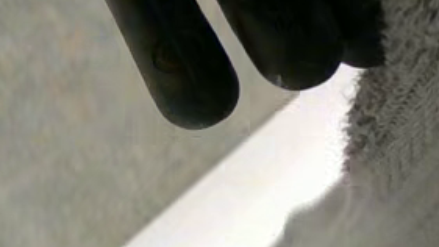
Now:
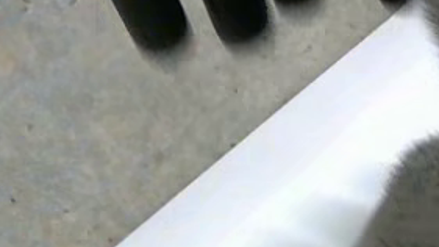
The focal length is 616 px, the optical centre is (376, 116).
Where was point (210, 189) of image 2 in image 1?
[209, 190]
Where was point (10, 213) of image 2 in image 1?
[82, 204]
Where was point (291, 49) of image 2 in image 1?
[265, 89]
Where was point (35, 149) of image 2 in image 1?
[97, 164]
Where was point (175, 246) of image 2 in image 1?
[188, 230]
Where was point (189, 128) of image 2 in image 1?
[195, 146]
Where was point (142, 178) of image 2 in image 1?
[165, 180]
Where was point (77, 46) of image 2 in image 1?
[121, 96]
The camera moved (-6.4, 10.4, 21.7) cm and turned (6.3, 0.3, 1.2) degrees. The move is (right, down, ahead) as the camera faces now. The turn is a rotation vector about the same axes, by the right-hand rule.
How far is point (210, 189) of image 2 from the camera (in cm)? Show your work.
Match in image 1: (209, 190)
Lens distortion: small
Corrected for the turn = (209, 190) rotated by (-6.3, -0.3, -1.2) degrees = (205, 264)
Parallax in y = 264 - 189 = 75 px
Pixels from centre = 264 - 116 = 148 px
Depth = (focal length × move down - pixels from centre × move ahead) / parallax = (616 × 10.4 - 148 × 21.7) / 75 = (6406.4 - 3211.6) / 75 = 3194.8 / 75 = 42.6 cm
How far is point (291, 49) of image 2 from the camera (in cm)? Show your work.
Match in image 1: (265, 89)
Lens distortion: small
Corrected for the turn = (265, 89) rotated by (-6.3, -0.3, -1.2) degrees = (262, 159)
Parallax in y = 159 - 49 = 110 px
Pixels from centre = 159 - 116 = 43 px
Depth = (focal length × move down - pixels from centre × move ahead) / parallax = (616 × 10.4 - 43 × 21.7) / 110 = (6406.4 - 933.1) / 110 = 5473.3 / 110 = 49.8 cm
